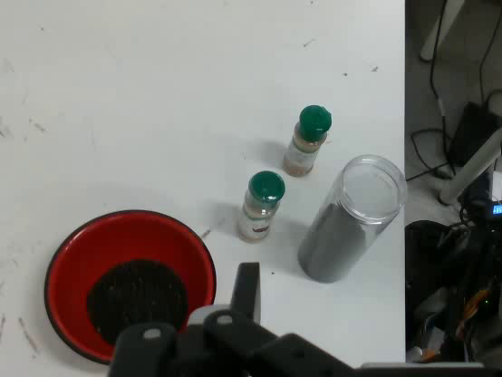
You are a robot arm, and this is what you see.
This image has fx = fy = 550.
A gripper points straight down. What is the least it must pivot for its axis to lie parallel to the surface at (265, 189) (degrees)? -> 88
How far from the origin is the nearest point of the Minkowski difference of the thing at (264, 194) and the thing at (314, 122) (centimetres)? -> 6.9
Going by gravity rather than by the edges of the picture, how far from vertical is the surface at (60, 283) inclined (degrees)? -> 27
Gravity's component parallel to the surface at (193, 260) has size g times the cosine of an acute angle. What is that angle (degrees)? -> 20
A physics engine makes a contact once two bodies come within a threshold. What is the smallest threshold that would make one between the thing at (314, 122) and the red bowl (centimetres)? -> 15.7
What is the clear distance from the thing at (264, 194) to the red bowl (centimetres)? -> 5.4
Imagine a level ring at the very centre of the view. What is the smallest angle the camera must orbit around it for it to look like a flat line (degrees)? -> 61
